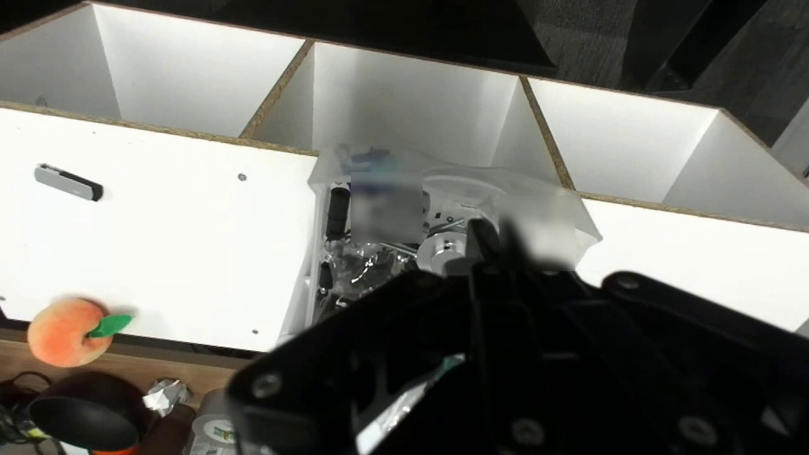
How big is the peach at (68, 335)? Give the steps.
Real span ~ 7.4 cm
Endpoints: (58, 301), (77, 366)
Span in the image = sqrt((77 - 58)**2 + (366 - 301)**2) = 68 px
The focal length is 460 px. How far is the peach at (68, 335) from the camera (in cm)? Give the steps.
Depth = focal length * real span / span in the image = 460 * 7.4 / 68 = 50.1 cm
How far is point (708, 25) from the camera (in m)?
0.94
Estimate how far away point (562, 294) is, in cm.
11.5
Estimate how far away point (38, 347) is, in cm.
49.1
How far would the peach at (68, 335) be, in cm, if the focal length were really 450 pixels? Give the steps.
Depth = focal length * real span / span in the image = 450 * 7.4 / 68 = 49.0 cm
